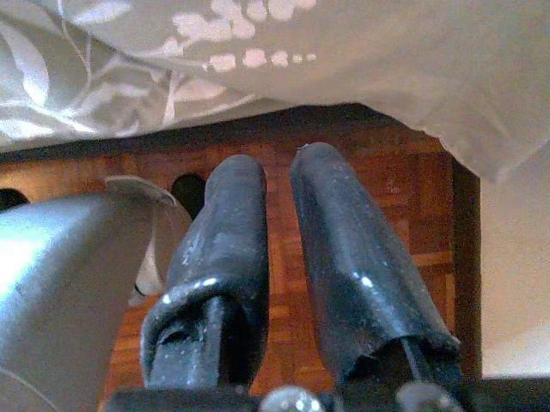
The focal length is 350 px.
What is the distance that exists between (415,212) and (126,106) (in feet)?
2.19

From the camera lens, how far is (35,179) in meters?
0.64

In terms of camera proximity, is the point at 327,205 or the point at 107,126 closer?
the point at 327,205

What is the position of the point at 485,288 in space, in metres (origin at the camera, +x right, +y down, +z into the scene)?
(0.438, 0.185, 0.720)

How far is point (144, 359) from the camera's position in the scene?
0.209 ft

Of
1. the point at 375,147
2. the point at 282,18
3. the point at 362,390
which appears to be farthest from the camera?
the point at 375,147

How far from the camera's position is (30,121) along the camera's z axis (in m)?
0.21

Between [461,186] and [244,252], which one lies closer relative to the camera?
[244,252]

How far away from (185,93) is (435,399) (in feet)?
0.67

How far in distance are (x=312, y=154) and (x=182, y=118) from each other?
0.16m

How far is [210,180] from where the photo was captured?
8.5 centimetres

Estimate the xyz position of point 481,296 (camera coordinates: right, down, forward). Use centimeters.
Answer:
(43.9, 20.5, 73.3)

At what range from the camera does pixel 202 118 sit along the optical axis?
0.755ft

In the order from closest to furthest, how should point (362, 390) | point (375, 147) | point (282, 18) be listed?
point (362, 390)
point (282, 18)
point (375, 147)

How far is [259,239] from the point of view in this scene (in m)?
0.06

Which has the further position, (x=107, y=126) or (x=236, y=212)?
(x=107, y=126)

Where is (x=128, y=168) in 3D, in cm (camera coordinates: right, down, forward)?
(-28.8, -6.3, 65.7)

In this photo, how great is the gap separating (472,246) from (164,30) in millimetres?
753

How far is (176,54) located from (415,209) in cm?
66.7

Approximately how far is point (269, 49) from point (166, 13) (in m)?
0.06

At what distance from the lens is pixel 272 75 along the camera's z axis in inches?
8.17

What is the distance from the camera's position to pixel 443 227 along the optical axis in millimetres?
758

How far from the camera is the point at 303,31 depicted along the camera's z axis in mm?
186
